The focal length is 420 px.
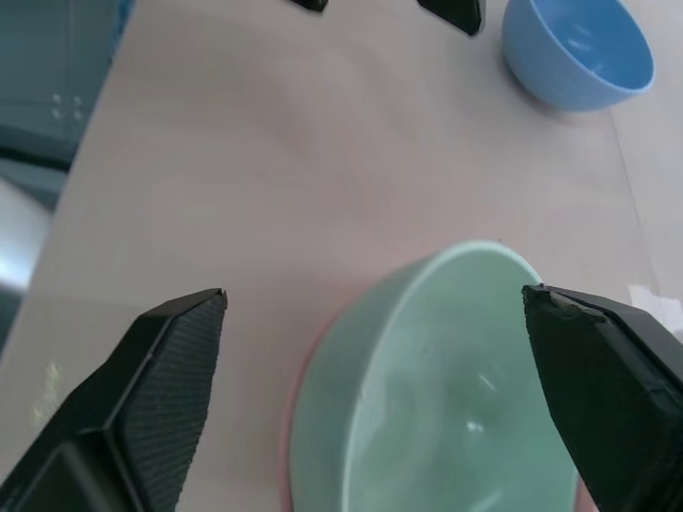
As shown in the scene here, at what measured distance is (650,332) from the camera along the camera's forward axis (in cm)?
6.8

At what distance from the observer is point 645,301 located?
331mm

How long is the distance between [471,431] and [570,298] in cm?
14.0

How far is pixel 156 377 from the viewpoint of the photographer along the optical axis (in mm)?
64

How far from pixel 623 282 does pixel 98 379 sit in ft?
1.23

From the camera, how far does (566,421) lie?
7.9 cm

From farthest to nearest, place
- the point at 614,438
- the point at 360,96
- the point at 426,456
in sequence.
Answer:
the point at 360,96 → the point at 426,456 → the point at 614,438

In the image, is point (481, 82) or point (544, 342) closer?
point (544, 342)

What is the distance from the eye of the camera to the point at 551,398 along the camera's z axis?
0.282 feet

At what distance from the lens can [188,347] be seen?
0.252 feet

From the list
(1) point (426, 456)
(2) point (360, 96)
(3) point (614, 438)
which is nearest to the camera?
(3) point (614, 438)

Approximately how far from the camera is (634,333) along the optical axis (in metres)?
0.07

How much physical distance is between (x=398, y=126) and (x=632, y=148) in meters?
0.28

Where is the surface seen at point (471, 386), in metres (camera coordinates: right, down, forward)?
(0.066, 0.064, 0.206)

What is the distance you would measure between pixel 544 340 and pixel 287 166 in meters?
0.17

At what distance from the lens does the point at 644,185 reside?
390 millimetres

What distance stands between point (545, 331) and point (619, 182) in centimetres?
36.4

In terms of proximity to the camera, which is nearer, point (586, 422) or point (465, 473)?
point (586, 422)

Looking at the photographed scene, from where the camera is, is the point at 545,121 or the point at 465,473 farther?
the point at 545,121

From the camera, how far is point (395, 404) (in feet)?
0.63

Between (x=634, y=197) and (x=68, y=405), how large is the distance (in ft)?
1.47

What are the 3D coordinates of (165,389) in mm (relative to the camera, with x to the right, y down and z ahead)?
(-27, 21, 67)

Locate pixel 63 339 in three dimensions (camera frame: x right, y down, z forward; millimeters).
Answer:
(-110, 34, 168)
